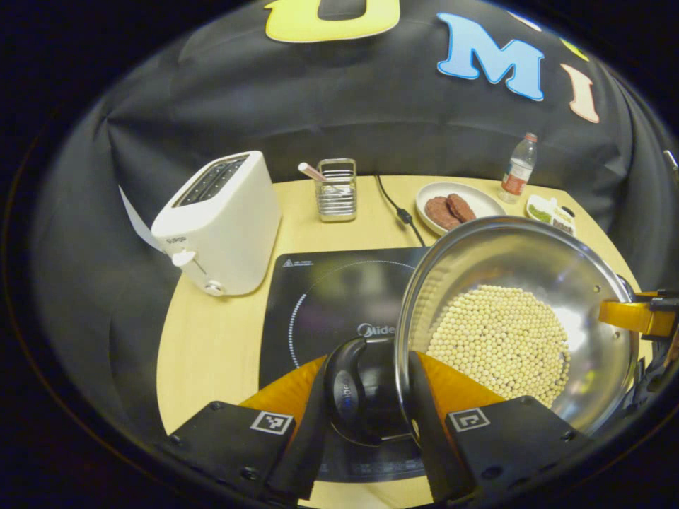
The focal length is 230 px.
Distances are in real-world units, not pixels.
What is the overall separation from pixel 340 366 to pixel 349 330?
0.403ft

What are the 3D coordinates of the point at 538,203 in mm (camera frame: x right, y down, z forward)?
(550, -168, 431)

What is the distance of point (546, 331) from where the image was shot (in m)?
0.155

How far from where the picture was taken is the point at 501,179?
531 mm

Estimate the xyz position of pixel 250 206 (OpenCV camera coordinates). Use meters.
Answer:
(-0.133, -0.080, 0.308)

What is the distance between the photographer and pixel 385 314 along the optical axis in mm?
253

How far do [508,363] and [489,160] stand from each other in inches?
23.91

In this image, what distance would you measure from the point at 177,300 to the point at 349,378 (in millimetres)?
374

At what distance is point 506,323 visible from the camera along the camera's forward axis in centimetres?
17.5

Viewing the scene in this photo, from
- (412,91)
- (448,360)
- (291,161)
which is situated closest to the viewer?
(448,360)

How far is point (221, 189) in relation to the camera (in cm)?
26.0

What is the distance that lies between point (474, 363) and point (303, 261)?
0.259 m

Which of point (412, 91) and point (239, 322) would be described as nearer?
point (239, 322)

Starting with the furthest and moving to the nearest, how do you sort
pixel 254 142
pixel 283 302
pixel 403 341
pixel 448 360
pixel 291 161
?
pixel 291 161, pixel 254 142, pixel 283 302, pixel 448 360, pixel 403 341

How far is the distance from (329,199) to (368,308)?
253 millimetres

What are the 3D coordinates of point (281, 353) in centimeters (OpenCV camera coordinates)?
(-6.9, 12.6, 22.8)

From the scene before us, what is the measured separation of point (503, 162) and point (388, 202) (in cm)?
40.2

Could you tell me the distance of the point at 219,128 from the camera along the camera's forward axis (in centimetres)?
41.2

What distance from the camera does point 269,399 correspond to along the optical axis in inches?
3.30

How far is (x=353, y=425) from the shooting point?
0.090 metres

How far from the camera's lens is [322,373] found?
4.57 inches

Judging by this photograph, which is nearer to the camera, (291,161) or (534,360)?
(534,360)

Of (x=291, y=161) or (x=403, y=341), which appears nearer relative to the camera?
(x=403, y=341)
